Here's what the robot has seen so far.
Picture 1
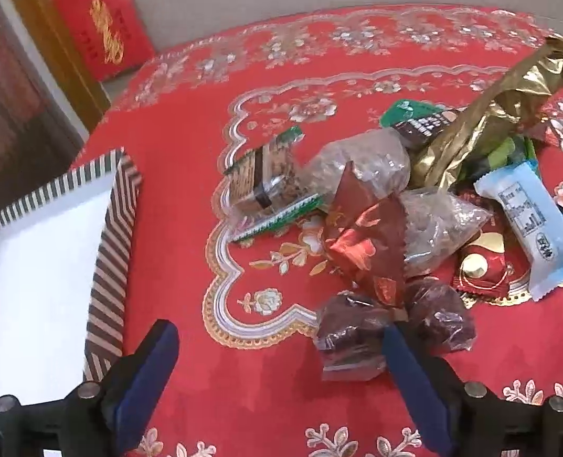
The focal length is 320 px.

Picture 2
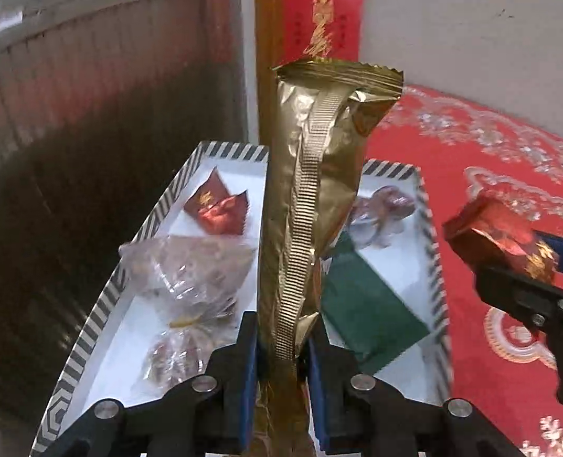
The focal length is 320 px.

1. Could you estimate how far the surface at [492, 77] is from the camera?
52.5 centimeters
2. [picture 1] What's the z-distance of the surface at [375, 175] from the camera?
18.1 centimeters
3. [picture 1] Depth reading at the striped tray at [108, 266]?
18.8 centimeters
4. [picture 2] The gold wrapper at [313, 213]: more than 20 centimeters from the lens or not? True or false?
false
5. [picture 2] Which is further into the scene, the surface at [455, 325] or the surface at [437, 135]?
the surface at [437, 135]
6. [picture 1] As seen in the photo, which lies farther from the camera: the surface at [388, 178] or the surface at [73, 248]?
the surface at [73, 248]
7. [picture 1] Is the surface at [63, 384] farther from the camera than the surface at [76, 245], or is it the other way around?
the surface at [76, 245]
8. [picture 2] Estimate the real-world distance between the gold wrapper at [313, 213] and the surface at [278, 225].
1.1 centimeters
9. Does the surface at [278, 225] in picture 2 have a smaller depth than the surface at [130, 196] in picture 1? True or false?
true
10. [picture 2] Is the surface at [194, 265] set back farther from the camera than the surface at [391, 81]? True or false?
true
